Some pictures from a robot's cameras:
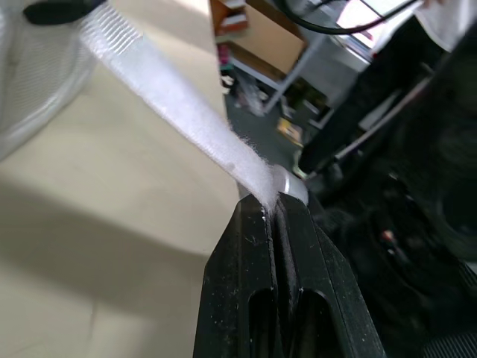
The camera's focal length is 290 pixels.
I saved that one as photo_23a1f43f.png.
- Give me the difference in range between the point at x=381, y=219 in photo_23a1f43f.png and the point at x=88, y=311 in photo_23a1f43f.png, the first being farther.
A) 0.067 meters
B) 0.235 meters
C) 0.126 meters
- C
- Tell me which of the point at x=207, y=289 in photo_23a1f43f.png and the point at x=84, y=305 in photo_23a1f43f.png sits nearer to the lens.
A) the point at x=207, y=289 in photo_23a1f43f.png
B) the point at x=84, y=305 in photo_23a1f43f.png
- A
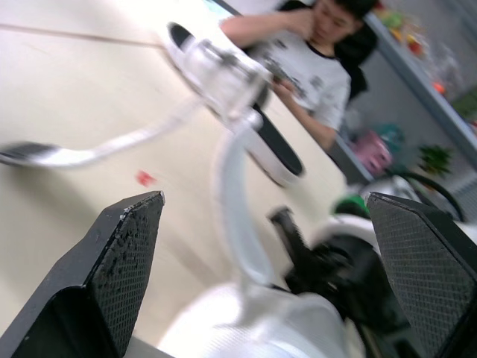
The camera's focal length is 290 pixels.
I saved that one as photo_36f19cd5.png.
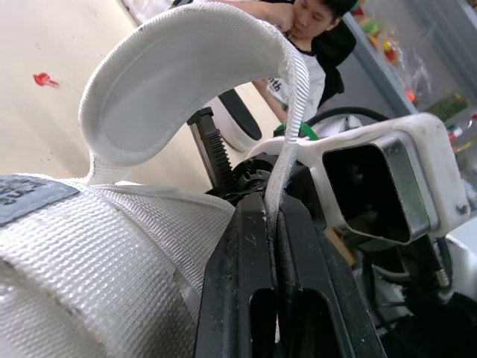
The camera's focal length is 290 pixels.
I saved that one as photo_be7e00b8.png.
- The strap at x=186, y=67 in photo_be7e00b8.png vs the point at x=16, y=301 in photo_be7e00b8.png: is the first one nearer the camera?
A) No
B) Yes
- A
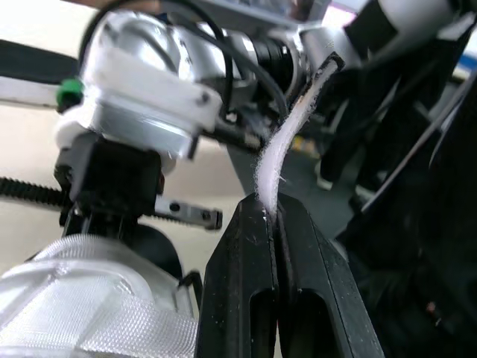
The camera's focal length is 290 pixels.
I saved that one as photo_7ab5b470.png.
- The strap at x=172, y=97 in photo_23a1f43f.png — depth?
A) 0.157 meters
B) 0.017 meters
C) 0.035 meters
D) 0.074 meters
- D
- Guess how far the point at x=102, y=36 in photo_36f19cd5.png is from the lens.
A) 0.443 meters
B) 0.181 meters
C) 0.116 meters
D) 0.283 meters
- D
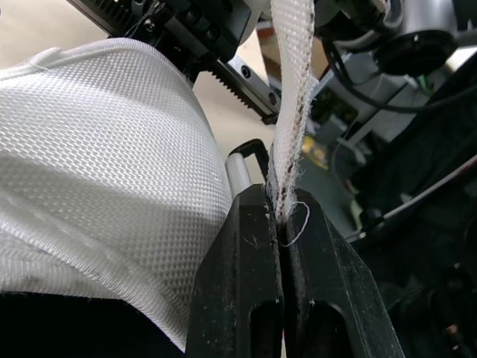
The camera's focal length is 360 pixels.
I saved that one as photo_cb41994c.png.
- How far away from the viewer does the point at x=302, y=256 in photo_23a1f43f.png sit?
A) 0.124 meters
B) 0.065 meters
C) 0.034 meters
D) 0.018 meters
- B
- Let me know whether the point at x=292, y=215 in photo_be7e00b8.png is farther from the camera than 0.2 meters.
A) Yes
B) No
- B
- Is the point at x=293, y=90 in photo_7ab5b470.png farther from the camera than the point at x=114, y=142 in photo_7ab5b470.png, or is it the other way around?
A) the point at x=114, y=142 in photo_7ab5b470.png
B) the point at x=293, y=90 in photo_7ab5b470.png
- B
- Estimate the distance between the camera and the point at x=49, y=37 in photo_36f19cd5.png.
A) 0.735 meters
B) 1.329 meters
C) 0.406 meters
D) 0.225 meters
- D
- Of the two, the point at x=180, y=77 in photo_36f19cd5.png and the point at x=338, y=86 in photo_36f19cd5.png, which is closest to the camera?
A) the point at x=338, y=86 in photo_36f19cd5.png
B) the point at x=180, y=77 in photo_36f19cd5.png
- B
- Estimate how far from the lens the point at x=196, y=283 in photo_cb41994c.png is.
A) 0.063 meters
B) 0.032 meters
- A
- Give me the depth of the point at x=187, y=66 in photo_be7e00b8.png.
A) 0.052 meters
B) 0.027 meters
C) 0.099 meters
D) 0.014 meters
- C
